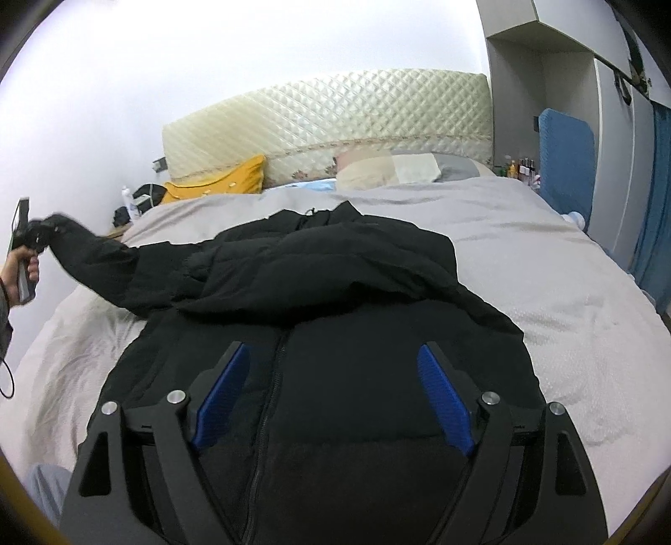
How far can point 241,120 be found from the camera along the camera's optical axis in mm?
1044

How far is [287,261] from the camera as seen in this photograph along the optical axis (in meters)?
0.328

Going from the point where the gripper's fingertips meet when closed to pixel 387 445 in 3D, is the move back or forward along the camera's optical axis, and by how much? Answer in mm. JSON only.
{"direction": "forward", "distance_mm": 53}

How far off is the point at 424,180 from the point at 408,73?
56.8cm

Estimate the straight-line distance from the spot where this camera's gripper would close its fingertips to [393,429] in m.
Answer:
0.129

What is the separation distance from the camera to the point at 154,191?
1262 mm

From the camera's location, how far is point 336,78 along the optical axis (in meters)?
0.916

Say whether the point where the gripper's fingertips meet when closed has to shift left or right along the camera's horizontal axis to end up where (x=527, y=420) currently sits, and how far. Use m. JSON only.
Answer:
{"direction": "right", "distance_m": 0.066}

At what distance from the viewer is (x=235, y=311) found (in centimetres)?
31.7

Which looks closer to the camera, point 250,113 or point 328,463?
point 328,463

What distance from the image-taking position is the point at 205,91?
1.009m

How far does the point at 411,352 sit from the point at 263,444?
180 millimetres

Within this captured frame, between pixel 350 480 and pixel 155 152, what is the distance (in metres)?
1.843

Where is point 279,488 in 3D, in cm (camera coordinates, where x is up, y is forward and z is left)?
(-17.7, 15.9, 4.5)

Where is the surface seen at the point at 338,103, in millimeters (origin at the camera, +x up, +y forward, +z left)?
(786, 982, -24)

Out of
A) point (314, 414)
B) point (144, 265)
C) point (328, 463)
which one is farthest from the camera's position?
point (144, 265)

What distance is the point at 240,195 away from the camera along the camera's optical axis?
931mm

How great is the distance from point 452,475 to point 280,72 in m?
1.463

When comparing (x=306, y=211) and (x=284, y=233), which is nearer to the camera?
(x=284, y=233)

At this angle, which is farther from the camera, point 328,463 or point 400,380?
point 400,380

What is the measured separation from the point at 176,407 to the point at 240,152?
1.328 metres

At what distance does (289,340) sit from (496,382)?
24.3 cm

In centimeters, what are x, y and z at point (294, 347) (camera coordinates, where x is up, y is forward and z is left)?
(-8.2, 29.0, 4.5)

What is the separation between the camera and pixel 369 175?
0.884m

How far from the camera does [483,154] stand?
1.013 meters

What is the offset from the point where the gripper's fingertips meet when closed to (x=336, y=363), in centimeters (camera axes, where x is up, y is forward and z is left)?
(-5.5, 13.4, -0.3)

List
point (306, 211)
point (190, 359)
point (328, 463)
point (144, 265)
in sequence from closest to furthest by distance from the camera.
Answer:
point (328, 463) → point (190, 359) → point (144, 265) → point (306, 211)
